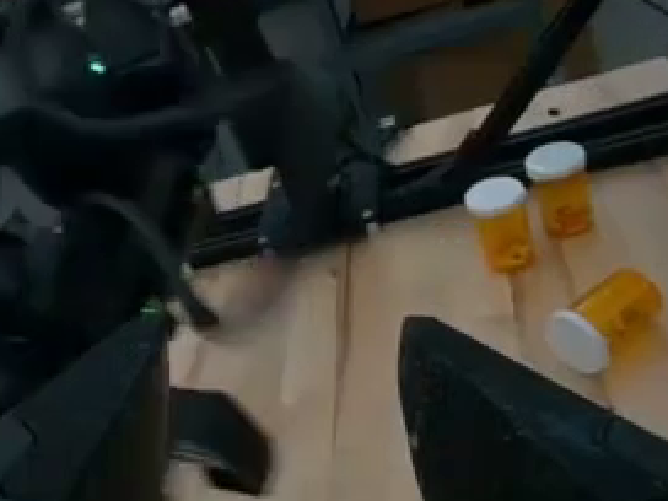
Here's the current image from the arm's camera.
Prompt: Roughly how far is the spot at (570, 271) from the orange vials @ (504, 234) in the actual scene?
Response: I get 6 centimeters.

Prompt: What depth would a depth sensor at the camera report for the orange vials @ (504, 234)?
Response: The orange vials @ (504, 234) sits about 66 centimeters away.

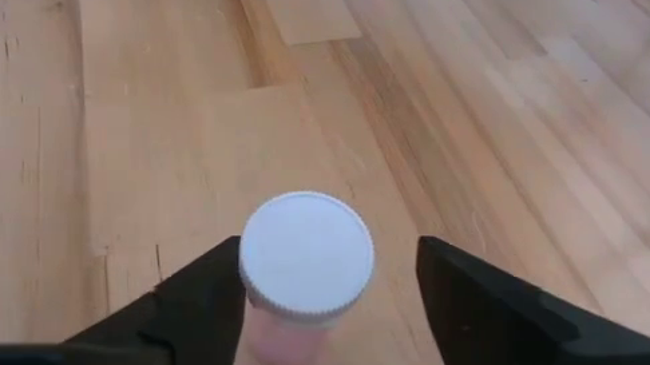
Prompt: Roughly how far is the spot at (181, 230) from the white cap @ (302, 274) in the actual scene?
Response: I get 8 centimeters.

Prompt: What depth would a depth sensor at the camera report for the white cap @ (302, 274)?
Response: The white cap @ (302, 274) sits about 8 centimeters away.

